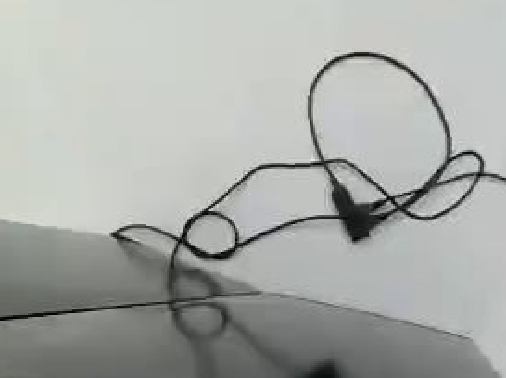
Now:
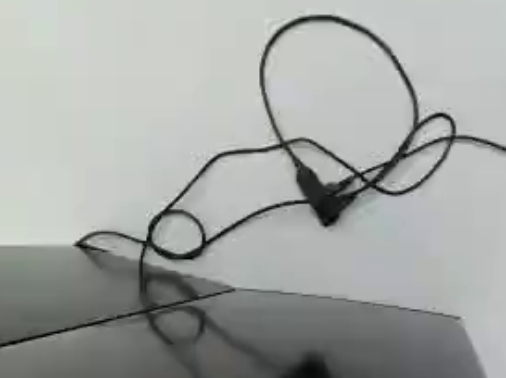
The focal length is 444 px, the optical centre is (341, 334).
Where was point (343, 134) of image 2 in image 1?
[380, 159]
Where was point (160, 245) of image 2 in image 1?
[193, 243]
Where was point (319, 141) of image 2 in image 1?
[357, 164]
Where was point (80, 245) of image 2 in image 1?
[116, 235]
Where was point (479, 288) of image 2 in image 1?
[491, 314]
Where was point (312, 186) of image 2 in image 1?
[345, 204]
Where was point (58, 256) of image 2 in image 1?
[92, 242]
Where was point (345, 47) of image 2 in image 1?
[390, 82]
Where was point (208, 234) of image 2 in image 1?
[241, 237]
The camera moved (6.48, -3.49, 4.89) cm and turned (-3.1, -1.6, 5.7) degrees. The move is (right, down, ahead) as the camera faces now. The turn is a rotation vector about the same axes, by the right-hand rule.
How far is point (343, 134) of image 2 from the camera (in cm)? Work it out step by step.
Match in image 1: (380, 159)
Lens distortion: small
Corrected for the turn = (380, 159) rotated by (3.1, 1.6, -5.7) degrees = (374, 126)
Parallax in x = 374 − 343 = 31 px
Pixels from centre = 374 − 341 = 33 px
Depth = (focal length × move right − pixels from centre × move ahead) / parallax = (444 × 6.48 − 33 × 4.89) / 31 = (2877.12 − 161.37) / 31 = 2715.75 / 31 = 87.6 cm
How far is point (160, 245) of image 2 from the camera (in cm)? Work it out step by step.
Match in image 1: (193, 243)
Lens distortion: small
Corrected for the turn = (193, 243) rotated by (3.1, 1.6, -5.7) degrees = (196, 233)
Parallax in x = 196 − 160 = 36 px
Pixels from centre = 196 − 341 = -145 px
Depth = (focal length × move right − pixels from centre × move ahead) / parallax = (444 × 6.48 − (-145) × 4.89) / 36 = (2877.12 − (-709.05)) / 36 = 3586.17 / 36 = 99.6 cm
